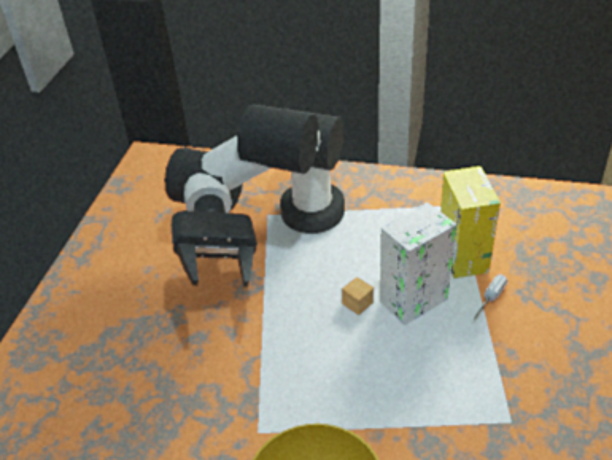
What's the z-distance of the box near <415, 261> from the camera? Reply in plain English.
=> The range from the camera to the box near <415, 261> is 106 cm.
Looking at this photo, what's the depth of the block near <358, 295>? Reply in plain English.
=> Relative to the camera, the block near <358, 295> sits at a depth of 115 cm.
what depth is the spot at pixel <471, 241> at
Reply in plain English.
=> The camera's distance to the spot at pixel <471, 241> comes out to 116 cm.
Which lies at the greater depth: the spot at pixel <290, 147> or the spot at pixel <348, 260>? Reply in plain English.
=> For the spot at pixel <290, 147> versus the spot at pixel <348, 260>, the deeper object is the spot at pixel <348, 260>.
